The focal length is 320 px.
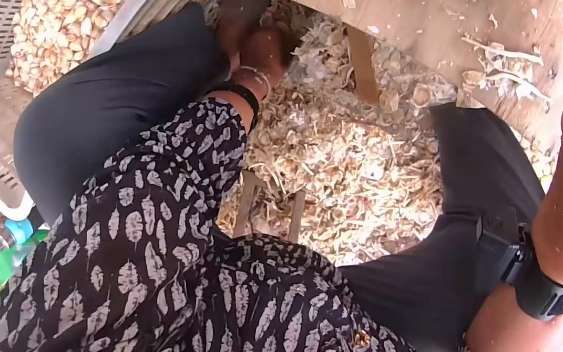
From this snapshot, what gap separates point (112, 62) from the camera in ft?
0.962

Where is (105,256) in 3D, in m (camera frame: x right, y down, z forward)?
(-0.084, 0.038, 0.135)

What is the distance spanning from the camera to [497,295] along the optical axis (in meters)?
0.202

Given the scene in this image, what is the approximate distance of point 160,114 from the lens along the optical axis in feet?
0.949

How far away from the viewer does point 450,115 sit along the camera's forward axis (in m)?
0.412

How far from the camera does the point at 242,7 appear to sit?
519 mm

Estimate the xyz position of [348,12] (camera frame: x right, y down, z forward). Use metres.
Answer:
(0.044, -0.104, 0.184)

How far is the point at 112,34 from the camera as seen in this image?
28.0 cm

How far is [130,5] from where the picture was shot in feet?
0.894

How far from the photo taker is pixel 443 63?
7.60 inches

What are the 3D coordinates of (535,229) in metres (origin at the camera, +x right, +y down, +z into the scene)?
(0.174, 0.032, 0.168)

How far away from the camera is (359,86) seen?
14.63 inches
